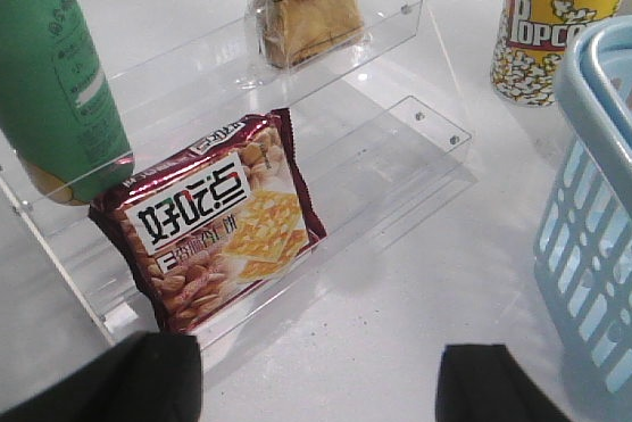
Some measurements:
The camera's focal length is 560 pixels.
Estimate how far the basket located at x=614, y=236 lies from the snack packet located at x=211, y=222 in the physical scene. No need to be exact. 10 in.
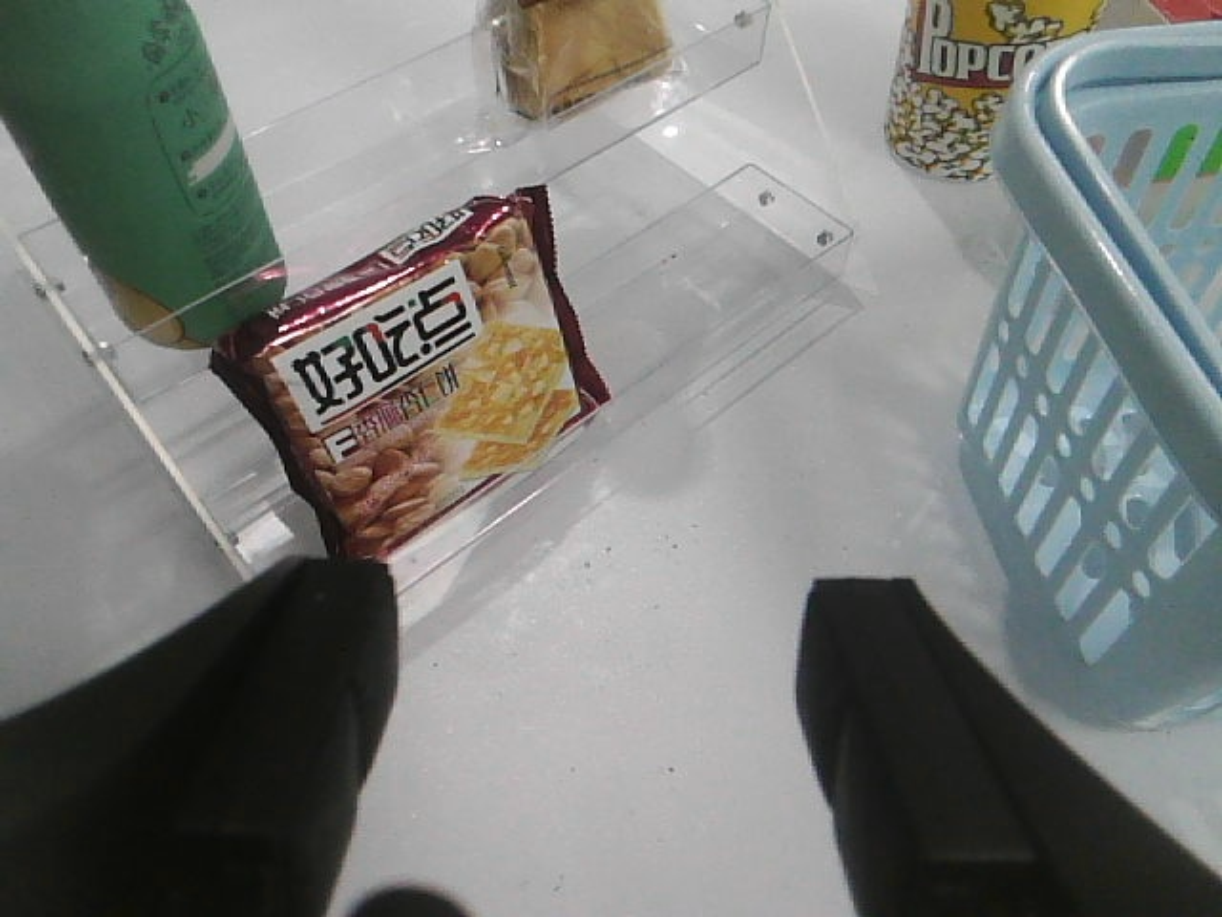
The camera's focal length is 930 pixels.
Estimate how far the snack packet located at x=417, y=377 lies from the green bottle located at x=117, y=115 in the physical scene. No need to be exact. 5 in.
